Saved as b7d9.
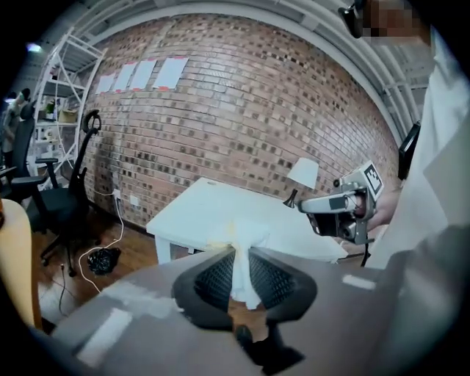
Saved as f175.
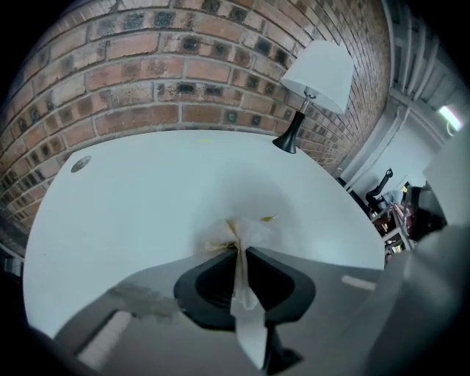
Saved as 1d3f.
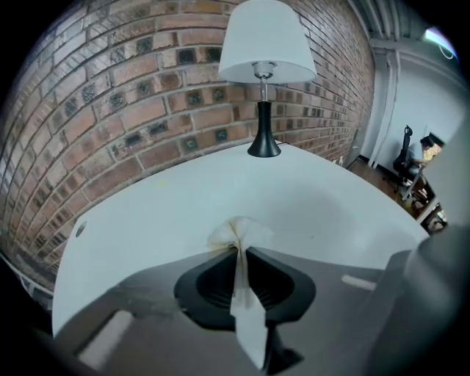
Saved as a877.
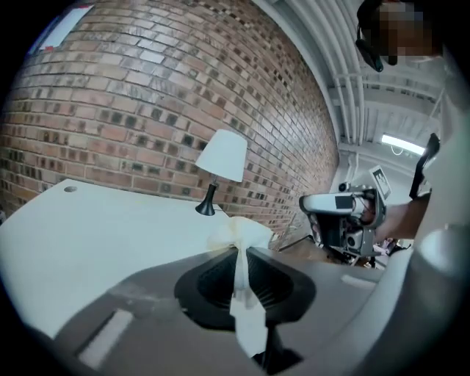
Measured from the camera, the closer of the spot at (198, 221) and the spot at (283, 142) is the spot at (198, 221).
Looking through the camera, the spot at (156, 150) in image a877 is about 400 millimetres away.
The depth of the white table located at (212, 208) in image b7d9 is 434 millimetres.
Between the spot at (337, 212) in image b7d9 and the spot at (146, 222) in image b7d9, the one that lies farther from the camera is the spot at (146, 222) in image b7d9.
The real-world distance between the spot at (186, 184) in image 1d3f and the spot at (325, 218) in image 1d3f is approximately 257 millimetres.
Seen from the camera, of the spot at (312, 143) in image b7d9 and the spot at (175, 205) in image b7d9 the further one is the spot at (312, 143) in image b7d9.
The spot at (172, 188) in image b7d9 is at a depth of 817 millimetres.
